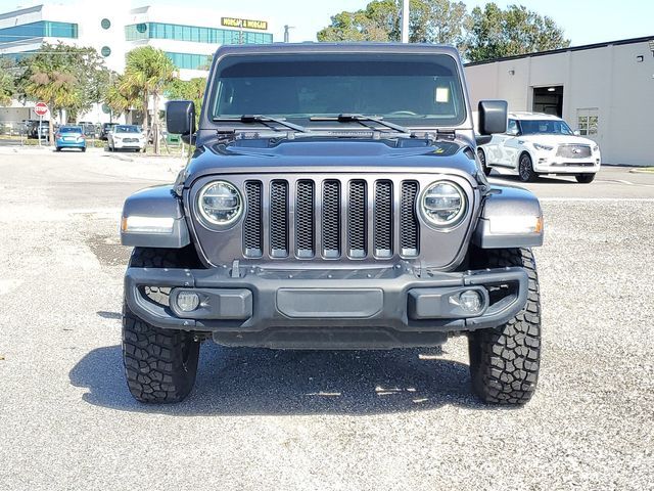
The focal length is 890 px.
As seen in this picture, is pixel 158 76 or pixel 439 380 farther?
pixel 158 76

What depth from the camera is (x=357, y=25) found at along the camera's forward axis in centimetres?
7319

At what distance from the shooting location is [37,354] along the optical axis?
591 centimetres

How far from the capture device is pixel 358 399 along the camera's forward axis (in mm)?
4922

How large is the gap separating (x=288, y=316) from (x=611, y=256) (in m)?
7.17

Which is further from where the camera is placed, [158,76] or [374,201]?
[158,76]

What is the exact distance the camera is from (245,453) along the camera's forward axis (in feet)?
13.4

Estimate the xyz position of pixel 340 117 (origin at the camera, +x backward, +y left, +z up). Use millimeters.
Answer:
(-5434, -84, 782)

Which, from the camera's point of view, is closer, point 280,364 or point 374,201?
point 374,201

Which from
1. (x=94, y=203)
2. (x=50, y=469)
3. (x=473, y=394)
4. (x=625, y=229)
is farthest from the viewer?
(x=94, y=203)

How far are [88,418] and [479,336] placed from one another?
2.06 meters

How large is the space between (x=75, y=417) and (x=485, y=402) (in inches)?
84.6

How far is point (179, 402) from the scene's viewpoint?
481 cm

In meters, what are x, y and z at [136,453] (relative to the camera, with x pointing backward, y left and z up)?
(-4.07, 0.87, -0.95)

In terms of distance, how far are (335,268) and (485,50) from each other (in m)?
76.8

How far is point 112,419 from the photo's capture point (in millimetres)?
4555

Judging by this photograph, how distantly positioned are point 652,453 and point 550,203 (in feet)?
40.9

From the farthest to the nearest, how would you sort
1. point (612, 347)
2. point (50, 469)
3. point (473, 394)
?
1. point (612, 347)
2. point (473, 394)
3. point (50, 469)

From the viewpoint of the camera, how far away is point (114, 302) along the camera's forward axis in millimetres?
7727

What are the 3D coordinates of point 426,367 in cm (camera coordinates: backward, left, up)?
(-559, -62, -77)

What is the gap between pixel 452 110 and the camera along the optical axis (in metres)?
5.61

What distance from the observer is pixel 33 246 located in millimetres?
11078

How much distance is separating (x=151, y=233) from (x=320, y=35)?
7088cm
